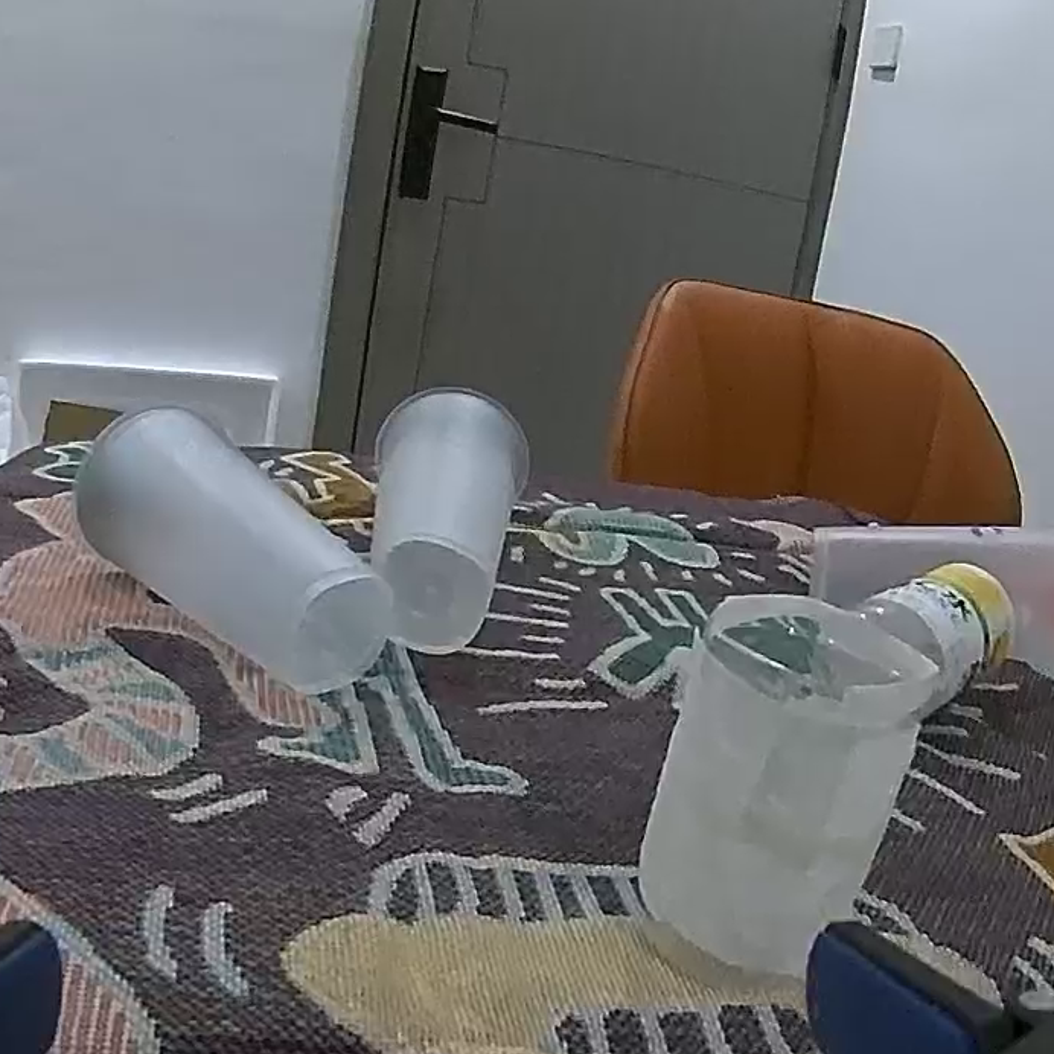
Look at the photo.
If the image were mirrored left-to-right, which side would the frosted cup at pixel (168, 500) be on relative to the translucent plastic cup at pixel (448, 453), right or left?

right

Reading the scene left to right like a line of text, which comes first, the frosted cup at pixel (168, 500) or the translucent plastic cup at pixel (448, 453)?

the frosted cup

